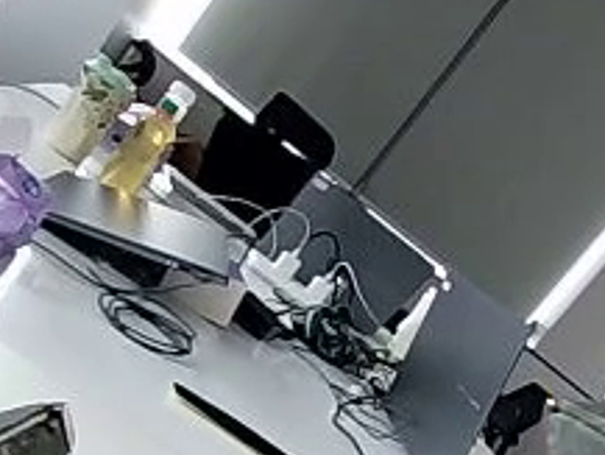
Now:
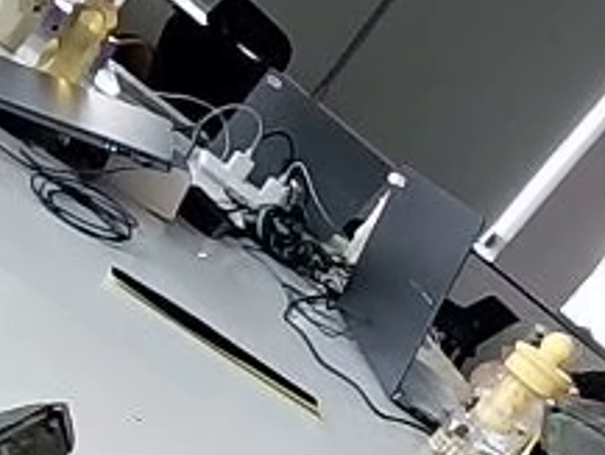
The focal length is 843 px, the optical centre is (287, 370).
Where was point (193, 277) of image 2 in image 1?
[247, 386]
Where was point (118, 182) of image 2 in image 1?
[179, 296]
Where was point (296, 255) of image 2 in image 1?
[343, 354]
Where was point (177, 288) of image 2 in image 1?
[232, 400]
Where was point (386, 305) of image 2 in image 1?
[432, 406]
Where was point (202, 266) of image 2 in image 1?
[254, 372]
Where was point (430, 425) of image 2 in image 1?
out of view
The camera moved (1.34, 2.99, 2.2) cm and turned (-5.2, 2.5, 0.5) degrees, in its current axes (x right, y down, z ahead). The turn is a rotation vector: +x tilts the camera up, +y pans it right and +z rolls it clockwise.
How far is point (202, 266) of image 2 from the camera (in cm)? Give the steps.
Same point in image 1: (254, 372)
Lens distortion: small
Without the rotation = (254, 372) rotated by (5.2, -2.5, -0.5) degrees = (217, 296)
Shift in y = 296 − 266 = 30 px
Pixels from centre = 296 − 370 = -74 px
Depth = (focal length × move down − pixels from centre × move ahead) ÷ shift = (843 × 2.99 − (-74) × 2.2) ÷ 30 = (2520.57 − (-162.8)) ÷ 30 = 2683.37 ÷ 30 = 89.4 cm
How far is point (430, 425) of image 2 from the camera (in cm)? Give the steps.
Same point in image 1: out of view, so can't triangulate
Depth ≈ 101.3 cm
